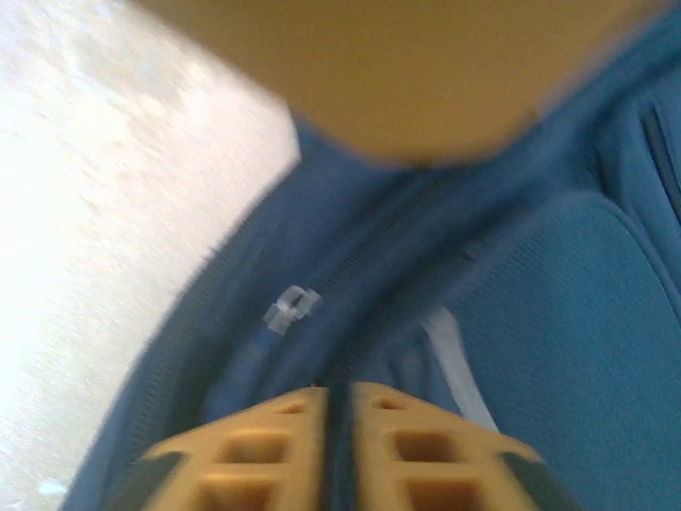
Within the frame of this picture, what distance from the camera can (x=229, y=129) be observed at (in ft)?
0.597

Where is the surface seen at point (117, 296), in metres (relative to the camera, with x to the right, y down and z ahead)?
(-0.085, 0.016, 0.157)

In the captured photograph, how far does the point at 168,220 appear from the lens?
16.7cm

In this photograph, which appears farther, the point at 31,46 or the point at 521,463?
the point at 31,46

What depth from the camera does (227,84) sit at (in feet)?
0.605

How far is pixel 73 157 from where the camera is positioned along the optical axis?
0.158m

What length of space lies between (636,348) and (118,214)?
238mm

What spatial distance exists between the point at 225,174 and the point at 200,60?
0.052 m

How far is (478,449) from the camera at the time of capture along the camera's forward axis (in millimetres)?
65

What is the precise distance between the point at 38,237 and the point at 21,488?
0.279ft

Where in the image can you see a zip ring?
[288,308]

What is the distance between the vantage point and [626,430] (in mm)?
185

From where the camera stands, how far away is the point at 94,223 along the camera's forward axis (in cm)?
15.7

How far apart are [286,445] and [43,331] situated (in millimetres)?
122

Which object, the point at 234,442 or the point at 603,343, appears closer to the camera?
the point at 234,442

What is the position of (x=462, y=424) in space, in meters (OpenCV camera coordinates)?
(0.021, 0.030, 0.073)

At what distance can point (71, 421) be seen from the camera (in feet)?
0.478

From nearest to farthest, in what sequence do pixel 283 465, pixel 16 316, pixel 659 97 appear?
pixel 283 465 < pixel 16 316 < pixel 659 97
